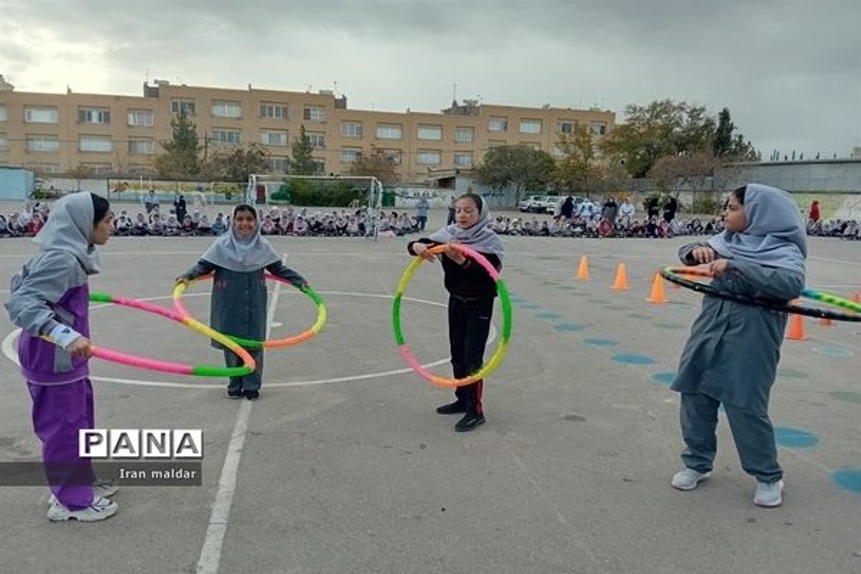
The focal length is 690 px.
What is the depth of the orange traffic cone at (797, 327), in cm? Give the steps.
Endpoints: (795, 314), (795, 340)
True size ≈ 37.0 cm
Size in the image = 340 − 314 = 26 px
Depth = focal length × true size / size in the image = 690 × 37.0 / 26 = 981.9 cm
